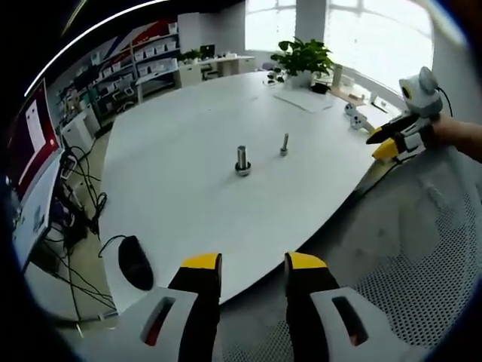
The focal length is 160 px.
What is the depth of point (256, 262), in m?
0.24
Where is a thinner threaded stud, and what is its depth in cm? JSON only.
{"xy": [284, 148], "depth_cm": 40.3}
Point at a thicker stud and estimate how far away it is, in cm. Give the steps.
Pixel: (242, 161)
Opposite edges: (243, 145), (243, 176)
Apparent size = 176 - 145 = 31 px
Real size ≈ 6.7 cm
Depth = focal length * real size / apparent size = 160 * 6.7 / 31 = 34.6 cm
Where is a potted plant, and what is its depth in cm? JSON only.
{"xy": [305, 56], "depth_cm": 70.4}
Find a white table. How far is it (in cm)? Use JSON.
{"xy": [173, 188], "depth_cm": 33.6}
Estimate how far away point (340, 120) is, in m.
0.58
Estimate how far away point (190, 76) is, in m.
2.36
